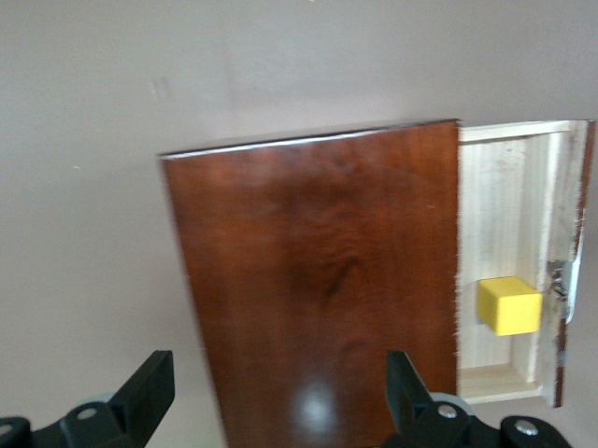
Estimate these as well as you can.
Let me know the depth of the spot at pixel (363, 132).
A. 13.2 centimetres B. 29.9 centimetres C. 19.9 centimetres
B. 29.9 centimetres

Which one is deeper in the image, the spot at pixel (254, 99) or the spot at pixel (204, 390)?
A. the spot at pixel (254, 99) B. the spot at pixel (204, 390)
B. the spot at pixel (204, 390)

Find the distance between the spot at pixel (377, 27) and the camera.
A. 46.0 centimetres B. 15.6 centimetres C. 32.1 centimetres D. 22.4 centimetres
A. 46.0 centimetres

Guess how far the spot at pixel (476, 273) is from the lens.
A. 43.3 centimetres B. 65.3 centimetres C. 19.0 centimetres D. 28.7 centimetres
A. 43.3 centimetres

